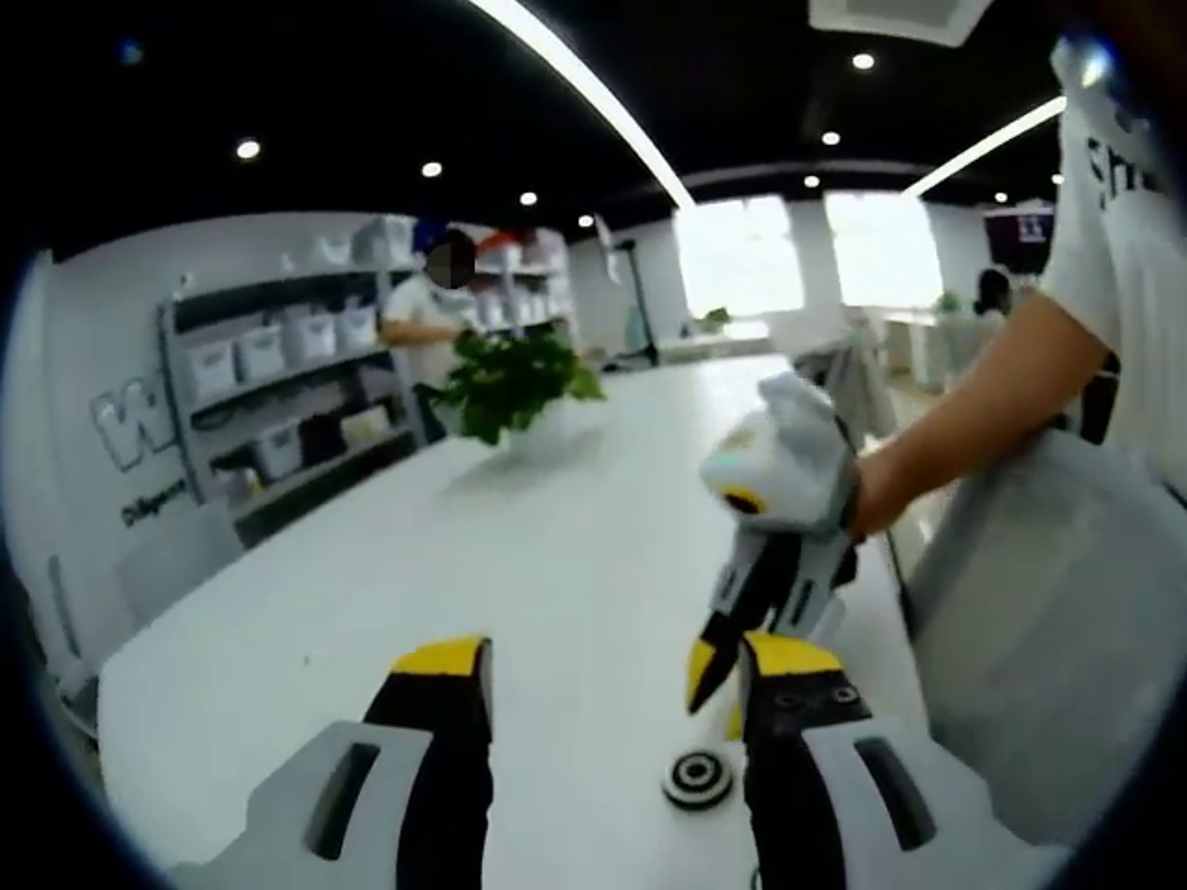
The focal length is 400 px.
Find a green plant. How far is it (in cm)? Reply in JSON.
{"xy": [505, 379], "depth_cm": 75.7}
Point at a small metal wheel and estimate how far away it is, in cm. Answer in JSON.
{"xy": [698, 779], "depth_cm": 16.5}
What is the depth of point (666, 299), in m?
4.989
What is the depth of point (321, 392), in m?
2.155
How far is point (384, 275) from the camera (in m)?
2.000
